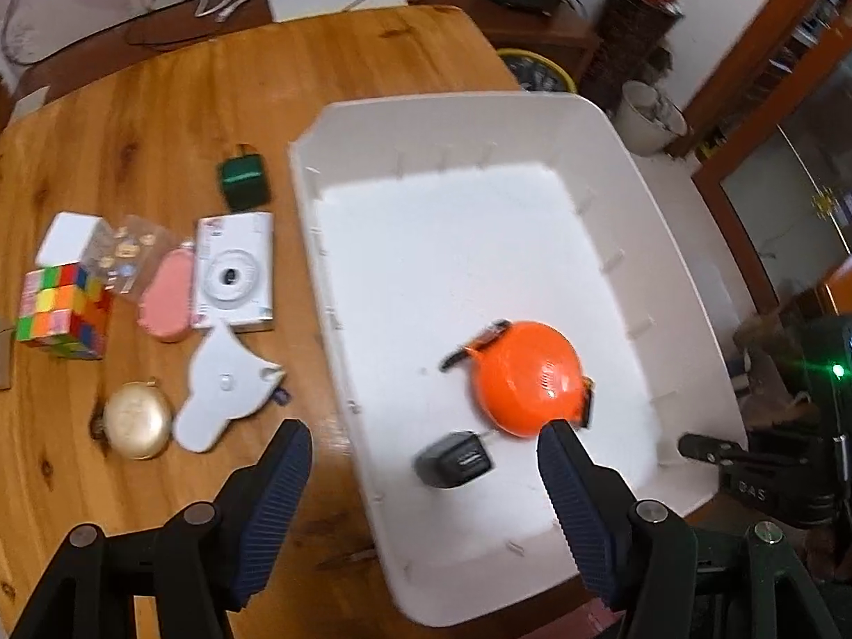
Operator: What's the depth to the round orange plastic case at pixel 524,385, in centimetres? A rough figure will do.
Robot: Maybe 25 centimetres.
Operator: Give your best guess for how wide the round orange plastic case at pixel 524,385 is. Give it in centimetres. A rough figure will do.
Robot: 8 centimetres
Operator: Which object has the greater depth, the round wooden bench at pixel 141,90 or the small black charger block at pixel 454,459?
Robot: Probably the round wooden bench.
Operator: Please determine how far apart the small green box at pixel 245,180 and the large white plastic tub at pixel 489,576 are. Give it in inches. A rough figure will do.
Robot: I'd say 12 inches.
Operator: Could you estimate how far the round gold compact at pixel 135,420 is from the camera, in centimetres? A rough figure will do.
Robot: The camera is 24 centimetres from the round gold compact at pixel 135,420.
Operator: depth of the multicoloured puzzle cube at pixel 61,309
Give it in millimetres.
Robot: The camera is 215 millimetres from the multicoloured puzzle cube at pixel 61,309.
